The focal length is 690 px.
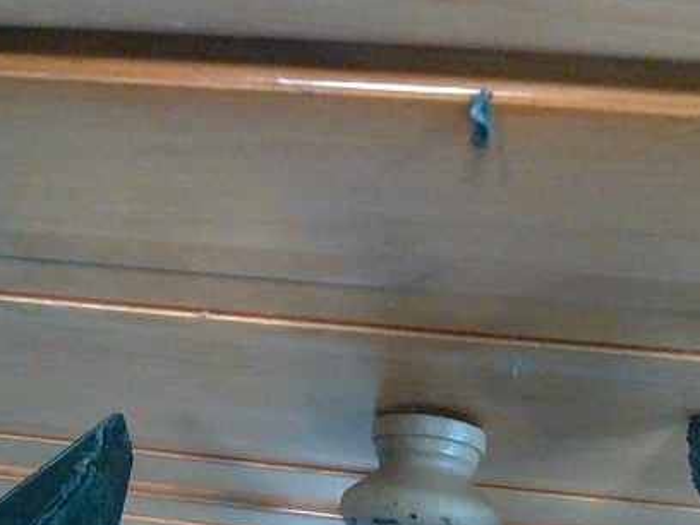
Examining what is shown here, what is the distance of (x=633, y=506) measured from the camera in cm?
13.2

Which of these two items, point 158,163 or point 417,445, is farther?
point 417,445

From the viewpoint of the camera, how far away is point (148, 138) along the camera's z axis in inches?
2.29

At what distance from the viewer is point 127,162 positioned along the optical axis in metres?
0.060

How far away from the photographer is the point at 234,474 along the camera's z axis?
149 millimetres

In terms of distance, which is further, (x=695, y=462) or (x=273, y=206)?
(x=695, y=462)

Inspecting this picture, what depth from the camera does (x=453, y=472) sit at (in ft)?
0.321

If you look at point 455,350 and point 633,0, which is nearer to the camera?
point 633,0

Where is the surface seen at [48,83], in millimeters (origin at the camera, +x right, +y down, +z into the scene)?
(-25, -15, 56)

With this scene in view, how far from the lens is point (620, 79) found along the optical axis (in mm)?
52

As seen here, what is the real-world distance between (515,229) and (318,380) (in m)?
0.044

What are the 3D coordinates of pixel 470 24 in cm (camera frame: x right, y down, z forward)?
(0.9, -1.7, 5.0)

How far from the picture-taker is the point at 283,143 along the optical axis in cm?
5.7

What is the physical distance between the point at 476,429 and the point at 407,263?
0.042m

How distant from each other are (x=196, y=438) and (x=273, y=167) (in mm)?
83

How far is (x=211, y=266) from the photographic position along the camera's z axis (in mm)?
74

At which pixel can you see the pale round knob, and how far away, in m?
(419,496), 0.094 m
